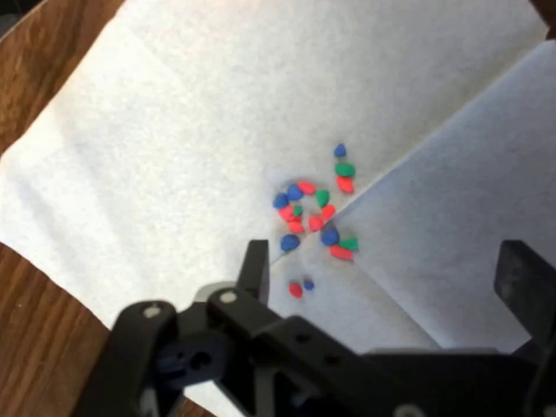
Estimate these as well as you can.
How much distance separates the camera from the substance located at (329,235) in mm?
Answer: About 198 mm
How far does the camera sit from the point at (119,271) in mm?
Answer: About 217 mm
Checking: how far is the substance located at (329,235) from the point at (119,271) in mm?
Answer: About 107 mm
Tell me how far it is between the point at (453,68) and the point at (547,221). (Unit: mm)
Answer: About 84 mm
Find the distance between the point at (547,221) and the camera. (Unit: mm)
Answer: About 187 mm
In the actual world, the point at (496,319) is how far from the point at (542,152) in mm?
Answer: About 86 mm
How far away from the viewer does the point at (542,152) sit in mm?
Answer: About 177 mm
